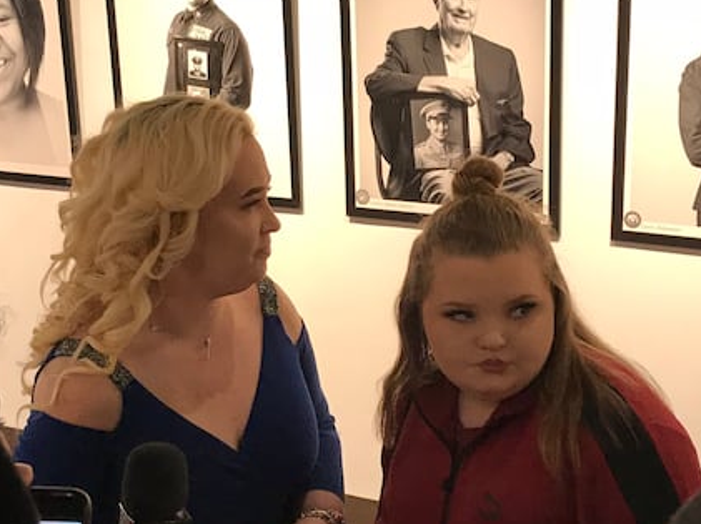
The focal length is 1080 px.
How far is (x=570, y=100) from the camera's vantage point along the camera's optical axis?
3.09 metres

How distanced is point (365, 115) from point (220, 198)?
197cm

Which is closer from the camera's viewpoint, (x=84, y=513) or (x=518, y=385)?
(x=84, y=513)

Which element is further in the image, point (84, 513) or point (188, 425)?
point (188, 425)

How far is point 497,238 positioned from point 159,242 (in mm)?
463

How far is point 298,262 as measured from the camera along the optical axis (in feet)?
12.3

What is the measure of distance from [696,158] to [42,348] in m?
1.95

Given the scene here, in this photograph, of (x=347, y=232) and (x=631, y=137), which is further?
(x=347, y=232)

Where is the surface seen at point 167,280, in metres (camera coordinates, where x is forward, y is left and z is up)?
(1.53, 0.26, -0.03)

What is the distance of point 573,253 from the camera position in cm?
318

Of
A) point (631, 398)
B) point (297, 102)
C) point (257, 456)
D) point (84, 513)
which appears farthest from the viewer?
point (297, 102)

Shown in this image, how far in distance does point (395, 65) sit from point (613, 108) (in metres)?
0.70

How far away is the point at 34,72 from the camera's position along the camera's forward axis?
13.6ft

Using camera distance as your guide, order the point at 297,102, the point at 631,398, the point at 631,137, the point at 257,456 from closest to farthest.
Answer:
the point at 631,398
the point at 257,456
the point at 631,137
the point at 297,102

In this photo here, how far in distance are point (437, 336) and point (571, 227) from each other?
188 cm

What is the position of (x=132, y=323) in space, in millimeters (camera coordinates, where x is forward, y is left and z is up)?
(1458, 294, -83)

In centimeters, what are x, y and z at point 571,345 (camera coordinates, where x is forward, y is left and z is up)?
(137, -28, -11)

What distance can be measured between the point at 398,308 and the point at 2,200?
3.28 m

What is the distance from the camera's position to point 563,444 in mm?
1285

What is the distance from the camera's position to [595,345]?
1430mm

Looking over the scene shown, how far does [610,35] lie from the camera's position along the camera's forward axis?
2983mm

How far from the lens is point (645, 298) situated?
10.1 feet

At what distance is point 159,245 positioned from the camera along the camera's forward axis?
4.83 feet
